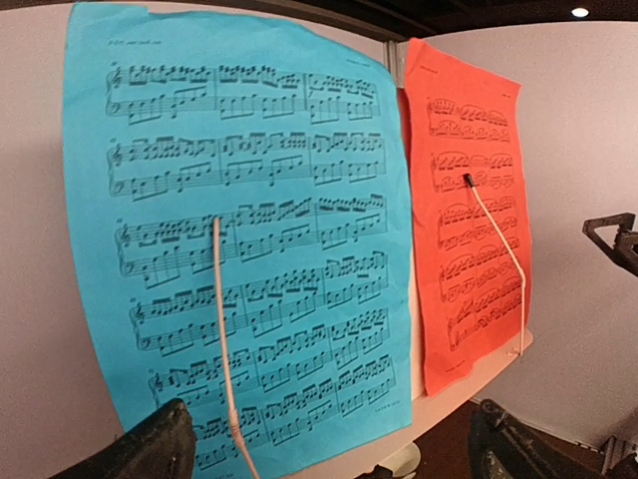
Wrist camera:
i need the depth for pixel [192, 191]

0.158 m

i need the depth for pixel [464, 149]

0.277 m

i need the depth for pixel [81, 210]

0.128 m

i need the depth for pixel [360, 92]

0.201 m

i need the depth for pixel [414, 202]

0.241 m

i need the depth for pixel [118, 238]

0.139 m

